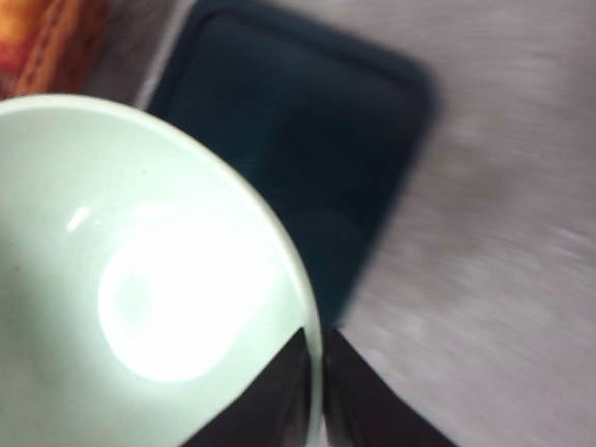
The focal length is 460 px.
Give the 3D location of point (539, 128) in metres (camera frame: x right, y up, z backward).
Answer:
(0.131, 0.051, -0.249)

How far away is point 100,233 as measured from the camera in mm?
164

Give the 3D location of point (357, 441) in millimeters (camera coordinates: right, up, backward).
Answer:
(9, -34, -72)

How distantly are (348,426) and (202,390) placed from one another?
97 millimetres

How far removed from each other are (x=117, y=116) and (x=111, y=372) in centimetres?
9.8

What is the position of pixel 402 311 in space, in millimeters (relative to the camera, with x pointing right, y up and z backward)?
(59, -49, -259)

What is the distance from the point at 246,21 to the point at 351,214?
132mm

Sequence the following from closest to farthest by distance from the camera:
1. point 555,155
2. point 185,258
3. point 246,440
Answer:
1. point 246,440
2. point 185,258
3. point 555,155

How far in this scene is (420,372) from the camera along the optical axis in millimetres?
255

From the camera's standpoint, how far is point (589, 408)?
0.237 m

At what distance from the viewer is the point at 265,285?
0.148 meters

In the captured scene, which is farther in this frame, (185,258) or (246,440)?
(185,258)

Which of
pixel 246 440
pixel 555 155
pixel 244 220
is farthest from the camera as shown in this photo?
pixel 555 155

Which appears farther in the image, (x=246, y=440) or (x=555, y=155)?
(x=555, y=155)

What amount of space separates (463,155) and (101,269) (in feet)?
0.628

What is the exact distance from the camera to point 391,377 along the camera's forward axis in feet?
0.847

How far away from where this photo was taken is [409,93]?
258mm

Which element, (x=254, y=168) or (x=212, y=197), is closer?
(x=212, y=197)

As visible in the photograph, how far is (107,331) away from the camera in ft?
0.566

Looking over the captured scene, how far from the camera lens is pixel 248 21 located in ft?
0.923

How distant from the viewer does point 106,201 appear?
6.16 inches

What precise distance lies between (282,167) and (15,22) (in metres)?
0.159

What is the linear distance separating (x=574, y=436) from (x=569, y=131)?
16.1 cm
